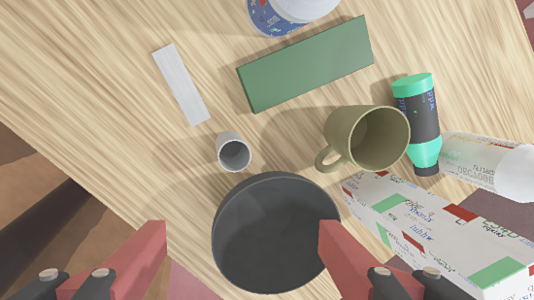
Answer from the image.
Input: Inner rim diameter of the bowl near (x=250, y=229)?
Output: 152 mm
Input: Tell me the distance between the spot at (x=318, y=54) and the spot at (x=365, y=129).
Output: 121 mm
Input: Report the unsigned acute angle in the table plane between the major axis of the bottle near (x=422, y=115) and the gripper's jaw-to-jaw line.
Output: 68°
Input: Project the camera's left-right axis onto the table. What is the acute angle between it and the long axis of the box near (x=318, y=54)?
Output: 21°
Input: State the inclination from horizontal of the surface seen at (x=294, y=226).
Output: 39°
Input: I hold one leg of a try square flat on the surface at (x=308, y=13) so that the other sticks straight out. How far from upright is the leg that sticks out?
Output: 58°
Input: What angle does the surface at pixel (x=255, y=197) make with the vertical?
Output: 90°
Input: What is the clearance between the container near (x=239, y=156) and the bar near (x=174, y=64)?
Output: 23 mm
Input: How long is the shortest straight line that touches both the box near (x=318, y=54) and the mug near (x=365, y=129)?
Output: 35 mm
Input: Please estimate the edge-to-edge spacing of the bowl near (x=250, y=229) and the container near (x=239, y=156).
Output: 15 mm
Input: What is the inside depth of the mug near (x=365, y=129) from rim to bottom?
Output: 74 mm
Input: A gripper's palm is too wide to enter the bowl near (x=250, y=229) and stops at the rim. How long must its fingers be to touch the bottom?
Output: 71 mm
